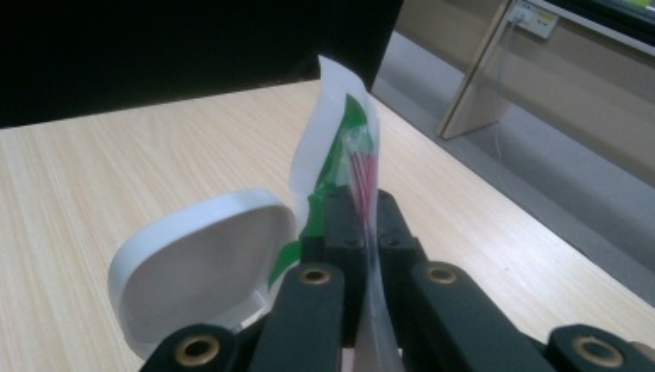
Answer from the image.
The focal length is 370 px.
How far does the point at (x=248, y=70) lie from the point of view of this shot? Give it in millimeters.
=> 813 millimeters.
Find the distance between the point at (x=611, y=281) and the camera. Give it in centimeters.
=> 41.6 centimeters.
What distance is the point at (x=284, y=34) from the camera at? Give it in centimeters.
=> 82.7 centimeters.
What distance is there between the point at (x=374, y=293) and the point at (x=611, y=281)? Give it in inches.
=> 18.3 inches.
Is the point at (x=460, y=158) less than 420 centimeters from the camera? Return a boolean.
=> True
